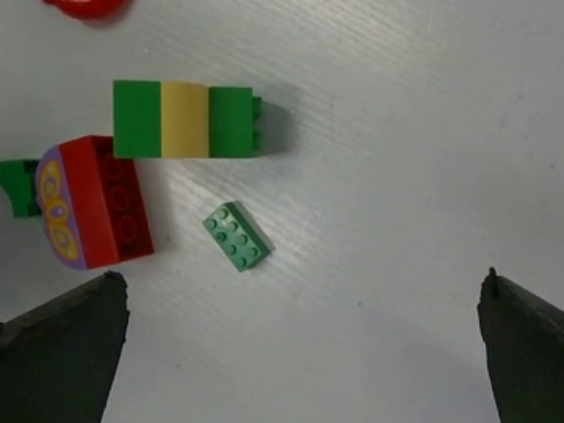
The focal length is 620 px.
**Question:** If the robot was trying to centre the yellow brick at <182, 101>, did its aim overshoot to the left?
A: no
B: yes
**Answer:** A

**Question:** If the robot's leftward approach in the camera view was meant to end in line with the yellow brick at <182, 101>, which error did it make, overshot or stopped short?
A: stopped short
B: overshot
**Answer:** A

